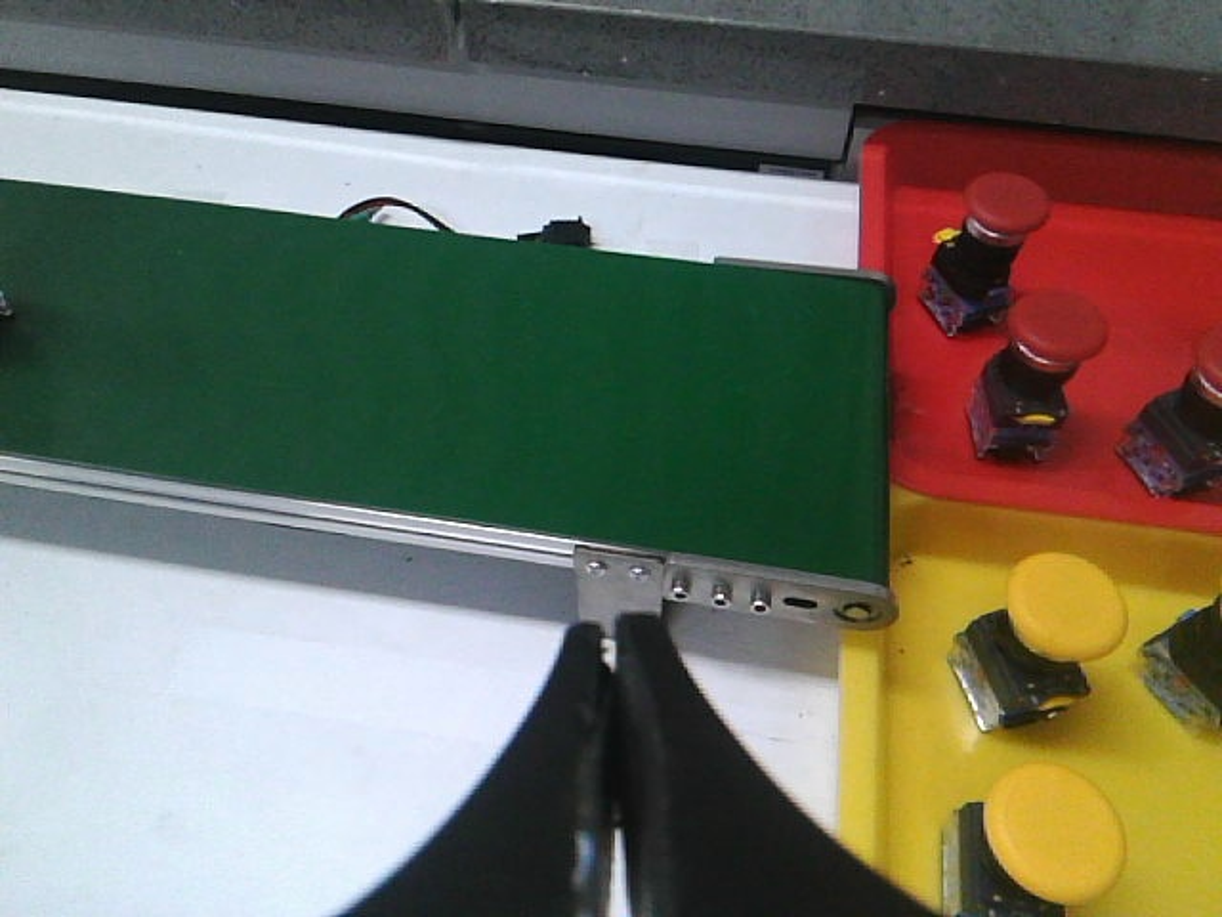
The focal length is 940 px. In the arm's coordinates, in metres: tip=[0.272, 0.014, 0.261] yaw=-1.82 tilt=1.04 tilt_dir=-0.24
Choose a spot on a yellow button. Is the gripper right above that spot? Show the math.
Yellow button: at (1054, 831)
Spot straight below the gripper: below the image
Error right in the image ≈ 0.116 m
Error up in the image ≈ 0.032 m
Image right, in the arm's axes = (cos(yaw), sin(yaw)) = (cos(-1.82), sin(-1.82)) = (-0.247, -0.969)
Image up, in the arm's axes = (-sin(yaw), cos(yaw)) = (0.969, -0.247)
Move = error right × image right + error up × image up = 0.116 × (-0.247, -0.969) + 0.032 × (0.969, -0.247) = (0.002, -0.120) m
New position = tip + move = (0.272, 0.014) + (0.002, -0.120) = (0.274, -0.106) m
Length of the move = √(0.002² + (-0.120)²) = 0.120 m
Lined up (within 0.02 m)? 0.120 ≥ 0.02, so no
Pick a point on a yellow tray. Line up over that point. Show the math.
Yellow tray: at (913, 753)
Spot straight below the gripper: below the image
Error right in the image ≈ 0.102 m
Error up in the image ≈ 0.082 m
Image right, in the arm's axes = (cos(yaw), sin(yaw)) = (cos(-1.82), sin(-1.82)) = (-0.247, -0.969)
Image up, in the arm's axes = (-sin(yaw), cos(yaw)) = (0.969, -0.247)
Move = error right × image right + error up × image up = 0.102 × (-0.247, -0.969) + 0.082 × (0.969, -0.247) = (0.054, -0.119) m
New position = tip + move = (0.272, 0.014) + (0.054, -0.119) = (0.326, -0.105) m
Length of the move = √(0.054² + (-0.119)²) = 0.131 m
Lined up already (within 0.02 m)? 0.131 ≥ 0.02, so no
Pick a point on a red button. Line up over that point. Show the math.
Red button: at (1007, 201)
Spot straight below the gripper: below the image
Error right in the image ≈ 0.171 m
Error up in the image ≈ 0.295 m
Image right, in the arm's axes = (cos(yaw), sin(yaw)) = (cos(-1.82), sin(-1.82)) = (-0.247, -0.969)
Image up, in the arm's axes = (-sin(yaw), cos(yaw)) = (0.969, -0.247)
Move = error right × image right + error up × image up = 0.171 × (-0.247, -0.969) + 0.295 × (0.969, -0.247) = (0.244, -0.239) m
New position = tip + move = (0.272, 0.014) + (0.244, -0.239) = (0.516, -0.225) m
Length of the move = √(0.244² + (-0.239)²) = 0.342 m
Lined up already (within 0.02 m)? 0.342 ≥ 0.02, so no
